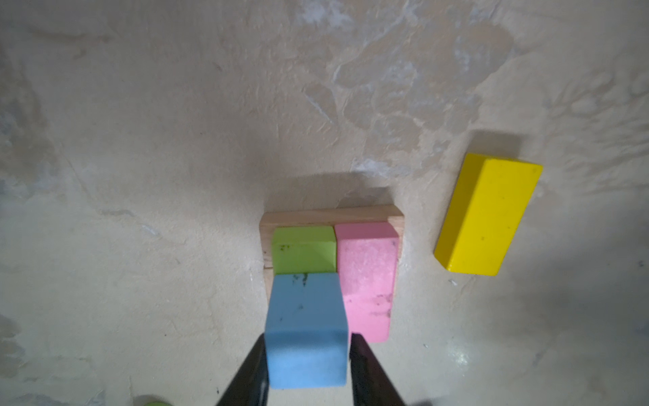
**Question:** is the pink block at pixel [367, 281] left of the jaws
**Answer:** no

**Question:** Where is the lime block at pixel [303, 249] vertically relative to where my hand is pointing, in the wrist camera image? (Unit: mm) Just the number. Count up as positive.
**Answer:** +21

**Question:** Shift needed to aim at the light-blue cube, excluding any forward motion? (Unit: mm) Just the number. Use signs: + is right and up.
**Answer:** (-2, +12)

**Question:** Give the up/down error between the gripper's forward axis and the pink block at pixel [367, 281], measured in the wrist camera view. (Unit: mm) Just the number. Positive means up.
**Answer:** +4

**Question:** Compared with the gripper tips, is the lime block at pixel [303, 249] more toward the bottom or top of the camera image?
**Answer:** top

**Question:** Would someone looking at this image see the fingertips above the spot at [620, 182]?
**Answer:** no

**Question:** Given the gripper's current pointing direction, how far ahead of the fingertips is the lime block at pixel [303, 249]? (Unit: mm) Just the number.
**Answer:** 21

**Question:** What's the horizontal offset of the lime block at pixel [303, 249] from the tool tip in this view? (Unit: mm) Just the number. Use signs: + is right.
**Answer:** -3

